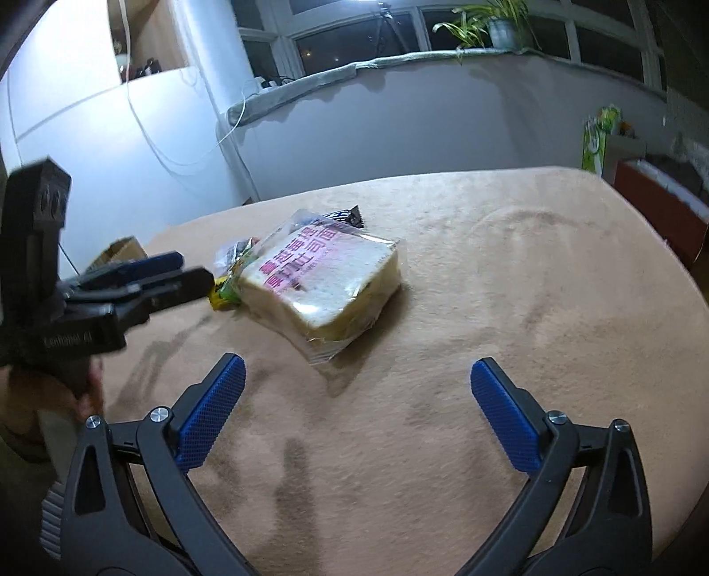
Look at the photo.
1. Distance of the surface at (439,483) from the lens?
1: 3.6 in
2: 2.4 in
1
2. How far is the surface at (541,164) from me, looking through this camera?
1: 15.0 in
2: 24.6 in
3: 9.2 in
2
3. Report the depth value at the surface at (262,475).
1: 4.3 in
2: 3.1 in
1
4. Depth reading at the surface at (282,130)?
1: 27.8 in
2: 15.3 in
1
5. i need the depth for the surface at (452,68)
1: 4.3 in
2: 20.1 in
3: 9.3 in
2
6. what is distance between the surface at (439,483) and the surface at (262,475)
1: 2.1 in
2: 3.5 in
2
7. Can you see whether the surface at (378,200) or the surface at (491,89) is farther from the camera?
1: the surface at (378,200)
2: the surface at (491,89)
2
